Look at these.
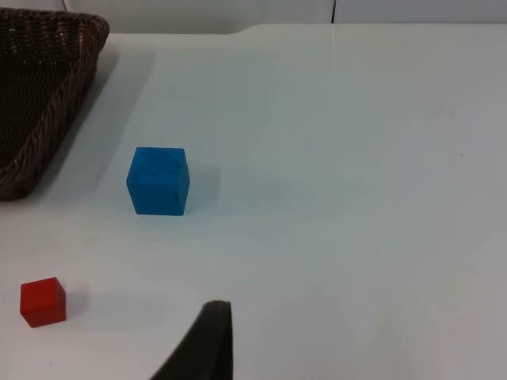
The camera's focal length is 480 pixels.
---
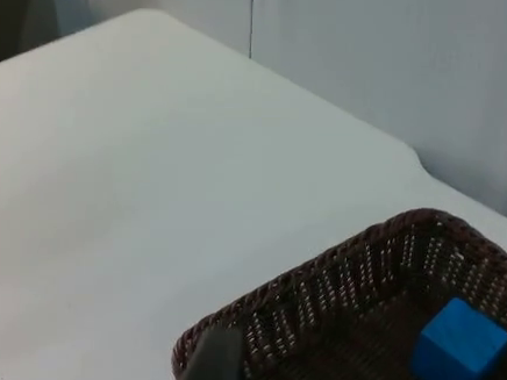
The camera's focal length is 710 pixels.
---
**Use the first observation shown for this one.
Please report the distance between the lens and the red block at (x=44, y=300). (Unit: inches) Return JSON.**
{"estimate_in": 15.9}

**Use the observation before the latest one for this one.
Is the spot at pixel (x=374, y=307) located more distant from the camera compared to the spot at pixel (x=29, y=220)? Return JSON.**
{"estimate": false}

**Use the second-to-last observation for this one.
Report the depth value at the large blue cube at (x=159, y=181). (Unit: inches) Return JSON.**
{"estimate_in": 18.3}

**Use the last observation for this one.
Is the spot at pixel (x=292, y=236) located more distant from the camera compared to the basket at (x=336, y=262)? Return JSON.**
{"estimate": true}

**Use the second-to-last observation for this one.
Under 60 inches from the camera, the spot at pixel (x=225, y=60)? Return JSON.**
{"estimate": true}

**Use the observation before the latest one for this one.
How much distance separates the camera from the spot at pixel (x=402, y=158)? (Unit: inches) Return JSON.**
{"estimate_in": 21.6}

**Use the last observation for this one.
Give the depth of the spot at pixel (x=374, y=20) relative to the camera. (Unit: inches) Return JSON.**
{"estimate_in": 30.7}

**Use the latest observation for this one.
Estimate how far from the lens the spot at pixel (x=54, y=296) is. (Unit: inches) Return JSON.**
{"estimate_in": 25.2}

